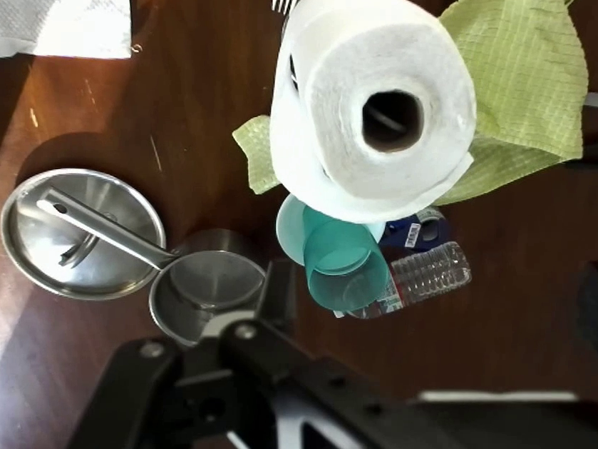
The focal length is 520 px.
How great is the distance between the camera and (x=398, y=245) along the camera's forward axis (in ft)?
2.289

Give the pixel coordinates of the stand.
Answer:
(386, 120)

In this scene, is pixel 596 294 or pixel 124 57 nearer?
pixel 596 294

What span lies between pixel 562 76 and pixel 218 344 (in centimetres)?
55.0

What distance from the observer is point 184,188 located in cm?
65.6

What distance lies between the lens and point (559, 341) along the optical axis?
849 mm

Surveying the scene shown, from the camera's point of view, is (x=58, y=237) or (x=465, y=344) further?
(x=465, y=344)

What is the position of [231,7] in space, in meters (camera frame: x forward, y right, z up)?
(0.555, -0.070, 0.227)

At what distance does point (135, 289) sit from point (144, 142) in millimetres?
202

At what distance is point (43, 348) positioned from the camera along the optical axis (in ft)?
2.517

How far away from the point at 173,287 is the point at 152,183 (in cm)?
14.0

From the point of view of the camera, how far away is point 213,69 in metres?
0.586

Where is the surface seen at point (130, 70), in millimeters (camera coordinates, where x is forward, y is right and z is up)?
(581, -181, 167)

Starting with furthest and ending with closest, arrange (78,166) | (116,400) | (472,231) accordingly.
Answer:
1. (472,231)
2. (78,166)
3. (116,400)

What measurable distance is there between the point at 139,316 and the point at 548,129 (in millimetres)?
584

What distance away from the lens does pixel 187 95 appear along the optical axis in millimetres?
599

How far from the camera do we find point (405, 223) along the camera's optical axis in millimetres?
683

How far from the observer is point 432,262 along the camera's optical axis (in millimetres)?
712
